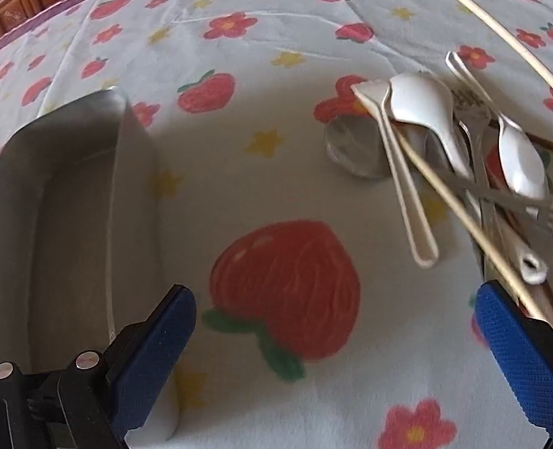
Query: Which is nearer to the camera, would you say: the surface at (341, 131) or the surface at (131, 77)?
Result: Should be the surface at (341, 131).
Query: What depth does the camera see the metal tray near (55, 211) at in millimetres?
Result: The metal tray near (55, 211) sits about 227 mm away.
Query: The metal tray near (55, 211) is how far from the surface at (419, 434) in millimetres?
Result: I get 272 mm.
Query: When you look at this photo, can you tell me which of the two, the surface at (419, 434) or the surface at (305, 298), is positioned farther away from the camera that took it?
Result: It's the surface at (305, 298).
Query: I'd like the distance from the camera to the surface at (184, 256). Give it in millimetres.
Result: 195 mm from the camera.
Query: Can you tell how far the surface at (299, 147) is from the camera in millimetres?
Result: The depth is 218 mm.
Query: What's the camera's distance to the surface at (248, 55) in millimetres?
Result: Approximately 277 mm.
